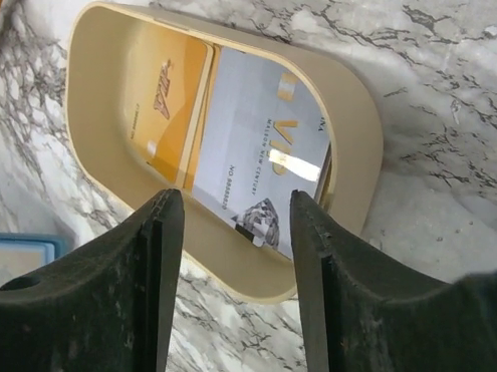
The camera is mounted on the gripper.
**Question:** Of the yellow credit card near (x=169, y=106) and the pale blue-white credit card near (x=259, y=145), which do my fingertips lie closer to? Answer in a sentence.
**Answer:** My pick is the pale blue-white credit card.

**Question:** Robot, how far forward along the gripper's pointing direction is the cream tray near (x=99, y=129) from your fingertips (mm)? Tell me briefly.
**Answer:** Approx. 103 mm.

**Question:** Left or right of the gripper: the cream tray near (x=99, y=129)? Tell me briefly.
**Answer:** Left.

